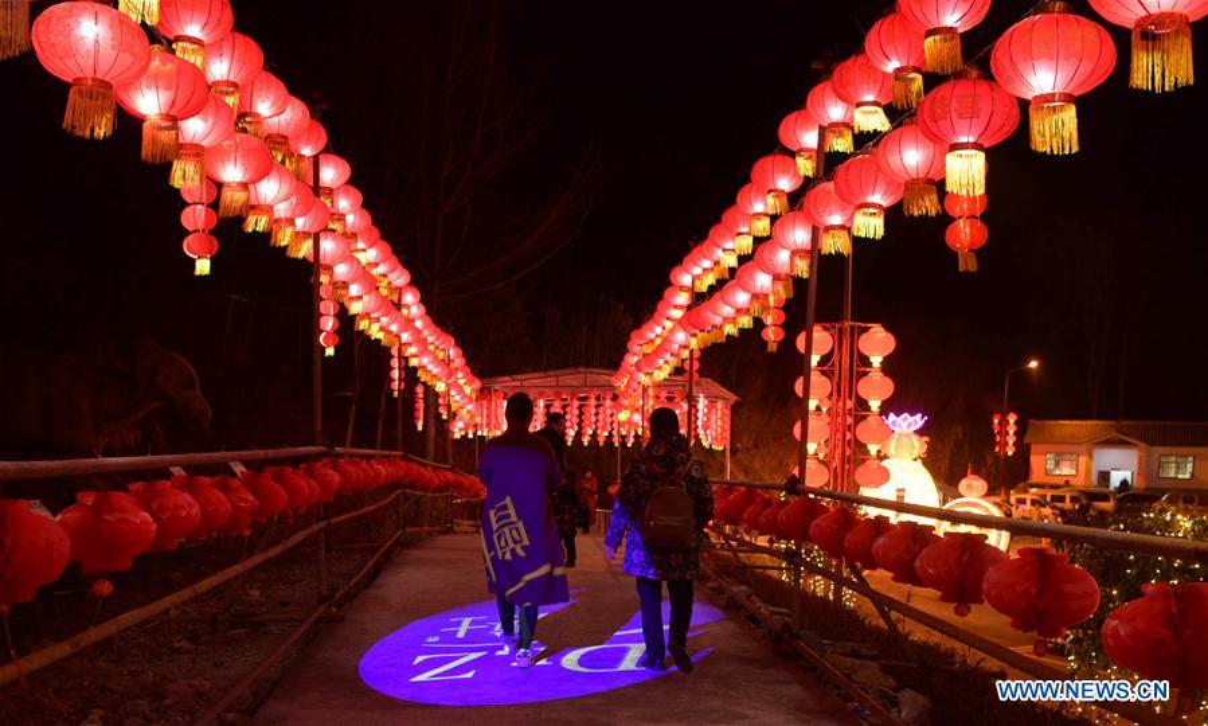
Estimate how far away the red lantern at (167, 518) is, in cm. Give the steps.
Endpoints: (148, 481), (172, 549)
Physical size ~ 29.1 cm
Apparent size = sqrt((172 - 148)**2 + (549 - 481)**2) = 72 px
Focal length ~ 980 px
Depth = focal length * physical size / apparent size = 980 * 29.1 / 72 = 396.1 cm
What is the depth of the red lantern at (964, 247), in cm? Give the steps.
Endpoints: (966, 217), (966, 272)
Physical size ~ 35.2 cm
Apparent size = 272 - 217 = 55 px
Depth = focal length * physical size / apparent size = 980 * 35.2 / 55 = 627.2 cm
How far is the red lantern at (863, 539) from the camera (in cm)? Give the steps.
Endpoints: (878, 516), (861, 567)
Physical size ~ 28.5 cm
Apparent size = sqrt((878 - 861)**2 + (567 - 516)**2) = 54 px
Depth = focal length * physical size / apparent size = 980 * 28.5 / 54 = 517.2 cm
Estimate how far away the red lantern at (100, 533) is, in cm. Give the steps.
Endpoints: (57, 521), (155, 521)
Physical size ~ 33.9 cm
Apparent size = 155 - 57 = 98 px
Depth = focal length * physical size / apparent size = 980 * 33.9 / 98 = 339.0 cm
